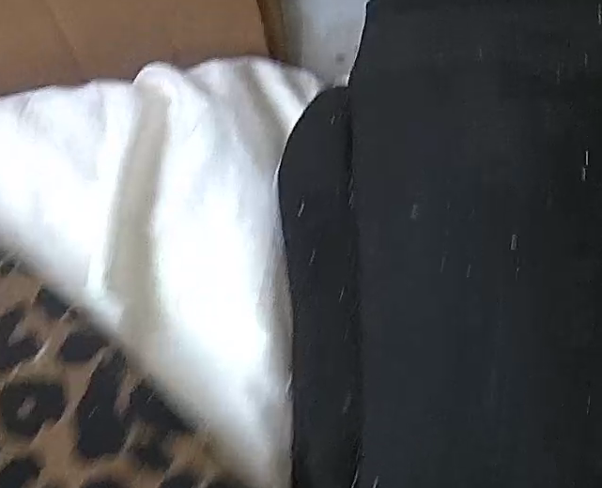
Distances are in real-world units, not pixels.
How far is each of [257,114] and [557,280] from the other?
0.16m

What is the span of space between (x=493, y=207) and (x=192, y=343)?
4.40 inches

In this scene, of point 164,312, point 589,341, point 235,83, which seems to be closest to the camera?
point 589,341

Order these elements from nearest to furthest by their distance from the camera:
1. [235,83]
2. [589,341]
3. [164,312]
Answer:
[589,341]
[164,312]
[235,83]

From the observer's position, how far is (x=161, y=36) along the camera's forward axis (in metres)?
0.36

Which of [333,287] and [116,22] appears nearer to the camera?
[333,287]

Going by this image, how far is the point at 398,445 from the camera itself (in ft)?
0.63

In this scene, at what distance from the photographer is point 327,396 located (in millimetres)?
211

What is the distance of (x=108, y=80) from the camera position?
0.39 m

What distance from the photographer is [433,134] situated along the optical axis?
0.25 metres

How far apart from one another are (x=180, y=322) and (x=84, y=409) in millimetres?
54

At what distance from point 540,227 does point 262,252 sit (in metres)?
0.10

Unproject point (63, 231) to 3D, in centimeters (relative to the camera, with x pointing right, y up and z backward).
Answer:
(-9.8, 0.7, -28.5)

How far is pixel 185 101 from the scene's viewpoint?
0.32 meters

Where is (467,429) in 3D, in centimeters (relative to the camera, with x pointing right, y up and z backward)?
(4.7, -4.9, -18.7)

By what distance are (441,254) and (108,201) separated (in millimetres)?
138

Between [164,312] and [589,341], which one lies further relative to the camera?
[164,312]

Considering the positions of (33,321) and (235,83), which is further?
(235,83)

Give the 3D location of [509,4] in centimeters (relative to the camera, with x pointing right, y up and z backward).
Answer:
(9.6, 11.0, -29.6)

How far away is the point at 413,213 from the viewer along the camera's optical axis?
0.24 m

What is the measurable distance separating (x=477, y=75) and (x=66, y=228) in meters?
0.18

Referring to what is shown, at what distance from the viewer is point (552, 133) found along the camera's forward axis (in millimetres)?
234

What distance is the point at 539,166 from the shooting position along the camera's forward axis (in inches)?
8.92
